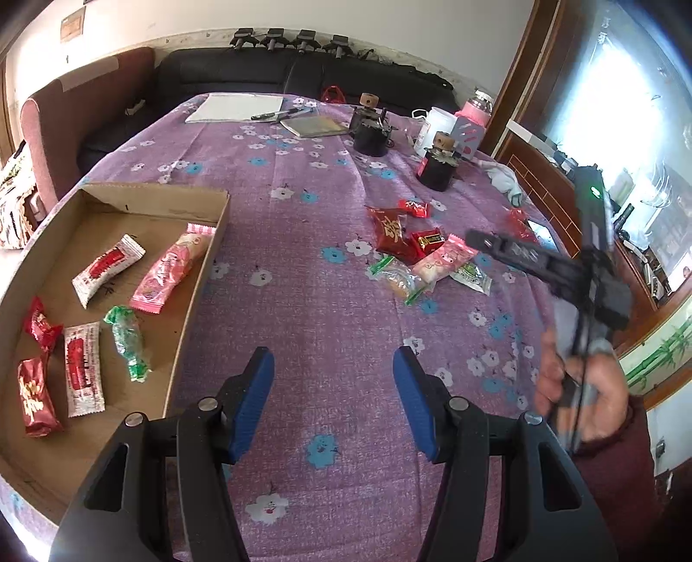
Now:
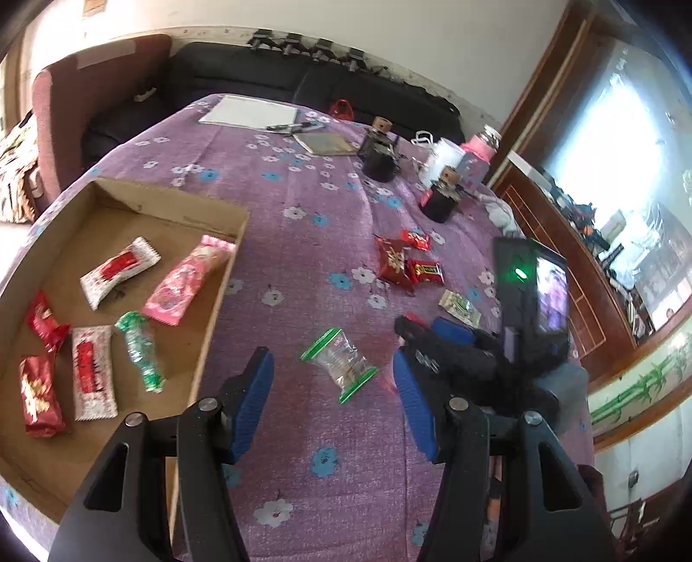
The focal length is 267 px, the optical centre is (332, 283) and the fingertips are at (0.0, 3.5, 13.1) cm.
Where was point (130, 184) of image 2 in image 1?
[116, 186]
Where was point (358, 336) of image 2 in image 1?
[355, 310]
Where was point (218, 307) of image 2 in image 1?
[200, 291]
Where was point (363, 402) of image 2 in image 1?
[364, 381]
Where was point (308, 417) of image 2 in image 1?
[302, 402]
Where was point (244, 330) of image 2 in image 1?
[231, 314]
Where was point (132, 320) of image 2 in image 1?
[118, 314]
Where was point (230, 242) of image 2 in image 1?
[213, 227]
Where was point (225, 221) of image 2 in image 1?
[208, 207]
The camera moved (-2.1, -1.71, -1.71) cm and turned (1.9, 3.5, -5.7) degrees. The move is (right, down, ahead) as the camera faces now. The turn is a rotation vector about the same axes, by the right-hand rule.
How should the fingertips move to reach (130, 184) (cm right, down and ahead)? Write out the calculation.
Same point in image 1: (116, 186)
Lens distortion: too large to triangulate
Depth by eye ≈ 20.6 cm
Right of the camera ≈ -21.2 cm
Down from the camera ≈ -10.4 cm
From the fingertips = (right, down, depth) − fingertips = (-21.2, -10.4, 20.6) − (0.0, 3.5, 13.1) = (-21.2, -13.9, 7.5) cm
Is that point where the fingertips would close? no
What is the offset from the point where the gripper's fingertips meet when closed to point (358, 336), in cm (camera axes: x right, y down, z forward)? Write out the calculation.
Same point in image 1: (355, 310)
Lens distortion: small
With the camera's turn undone = (355, 310) rotated by (-1.9, -3.5, 5.7) degrees = (335, 320)
Disparity in x = 335 − 358 = -23 px
Pixels from centre = 335 − 332 = 3 px
Depth = (focal length × move right − pixels from centre × move ahead) / disparity = (267 × (-2.1) − 3 × (-1.71)) / (-23) = (-560.7 − (-5.13)) / (-23) = -555.57 / (-23) = 24.2 cm
Right of the camera = (x − centre x) × depth / focal length = (358 − 332) × 24.2 / 267 = 2.4 cm
Down from the camera = (y − centre y) × depth / focal length = (336 − 283) × 24.2 / 267 = 4.8 cm
From the fingertips = (right, down, depth) − fingertips = (2.4, 4.8, 24.2) − (0.0, 3.5, 13.1) = (2.4, 1.3, 11.1) cm
Is that point where the fingertips would close? no
